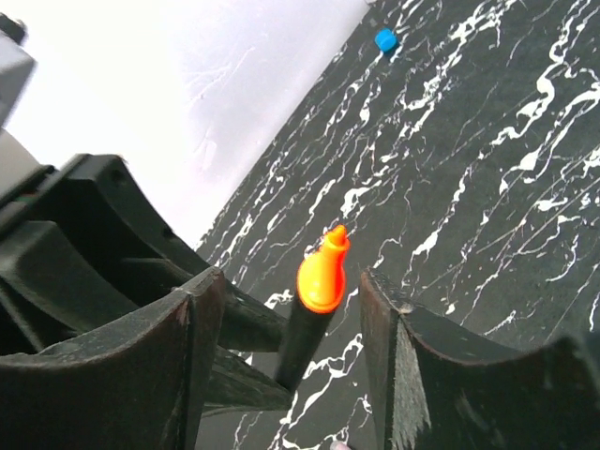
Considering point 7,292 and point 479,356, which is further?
point 7,292

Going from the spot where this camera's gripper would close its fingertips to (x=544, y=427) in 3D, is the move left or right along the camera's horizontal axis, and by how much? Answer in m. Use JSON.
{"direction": "right", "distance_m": 0.029}

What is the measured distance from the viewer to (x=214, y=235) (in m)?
0.640

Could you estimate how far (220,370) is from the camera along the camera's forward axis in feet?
0.519

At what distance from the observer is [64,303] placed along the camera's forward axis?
126 mm

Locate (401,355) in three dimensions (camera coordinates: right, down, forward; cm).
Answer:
(2.2, 2.8, 8.5)

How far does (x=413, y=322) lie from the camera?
9.0 cm

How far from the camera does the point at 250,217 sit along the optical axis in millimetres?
595

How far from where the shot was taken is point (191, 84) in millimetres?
620

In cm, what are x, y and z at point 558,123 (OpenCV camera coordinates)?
(22.0, -8.7, 33.9)

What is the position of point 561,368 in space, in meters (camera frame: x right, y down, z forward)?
(0.025, 0.014, 0.037)

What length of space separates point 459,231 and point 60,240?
12.07 inches

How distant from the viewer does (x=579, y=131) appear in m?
0.322

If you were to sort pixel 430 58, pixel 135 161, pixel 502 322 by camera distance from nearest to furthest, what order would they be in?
pixel 502 322, pixel 430 58, pixel 135 161

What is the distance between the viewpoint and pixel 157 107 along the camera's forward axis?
0.605 metres

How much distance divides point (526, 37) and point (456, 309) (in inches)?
11.96

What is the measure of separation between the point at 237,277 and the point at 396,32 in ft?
1.378

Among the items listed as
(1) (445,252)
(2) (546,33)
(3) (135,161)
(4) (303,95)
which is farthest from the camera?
(4) (303,95)

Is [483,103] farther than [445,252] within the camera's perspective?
Yes

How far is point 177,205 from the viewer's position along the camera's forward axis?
66.1cm

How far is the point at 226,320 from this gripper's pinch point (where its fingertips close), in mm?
52

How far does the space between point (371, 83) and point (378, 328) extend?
0.513m

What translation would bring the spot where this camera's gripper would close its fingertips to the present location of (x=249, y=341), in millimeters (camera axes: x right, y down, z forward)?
(-19, 36, 42)

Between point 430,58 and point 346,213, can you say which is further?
point 430,58

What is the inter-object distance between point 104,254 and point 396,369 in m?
0.131

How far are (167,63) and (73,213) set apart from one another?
19.96 inches

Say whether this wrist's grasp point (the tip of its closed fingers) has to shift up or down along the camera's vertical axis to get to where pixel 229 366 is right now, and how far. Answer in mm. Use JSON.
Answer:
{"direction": "down", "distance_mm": 36}
